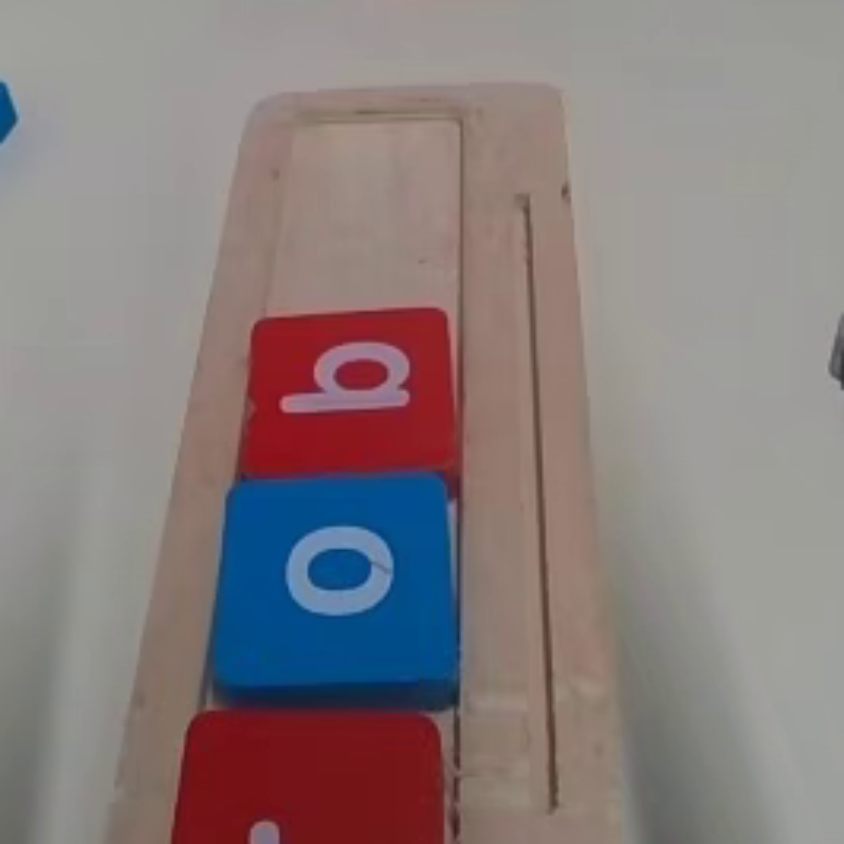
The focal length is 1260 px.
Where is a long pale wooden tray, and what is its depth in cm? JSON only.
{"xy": [375, 198], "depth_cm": 18.6}
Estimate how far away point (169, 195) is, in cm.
22.9
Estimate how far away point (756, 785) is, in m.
0.142
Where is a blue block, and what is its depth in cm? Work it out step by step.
Location: (334, 617)
Edges: (217, 591), (455, 591)
Size in the image = 455 - 217 = 238 px
Actual size: about 2.6 cm
Distance = focal length * actual size / size in the image = 1260 * 2.6 / 238 = 13.8 cm
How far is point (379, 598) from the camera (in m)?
0.135
